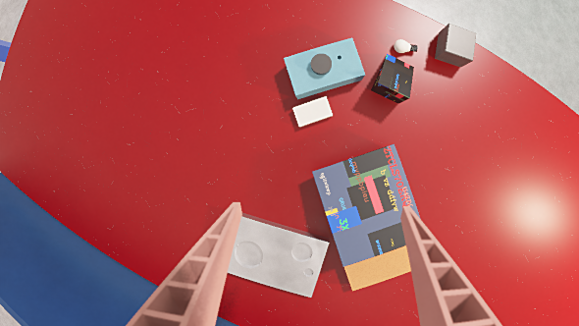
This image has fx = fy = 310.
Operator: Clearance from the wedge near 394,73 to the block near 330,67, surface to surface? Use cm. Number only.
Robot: 1.8
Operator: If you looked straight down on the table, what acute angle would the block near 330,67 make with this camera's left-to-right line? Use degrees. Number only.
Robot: 18
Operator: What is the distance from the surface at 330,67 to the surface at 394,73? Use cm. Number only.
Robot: 9.3
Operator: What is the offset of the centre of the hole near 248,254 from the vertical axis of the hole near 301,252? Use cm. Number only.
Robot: 8.4
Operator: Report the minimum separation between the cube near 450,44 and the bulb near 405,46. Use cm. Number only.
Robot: 3.3
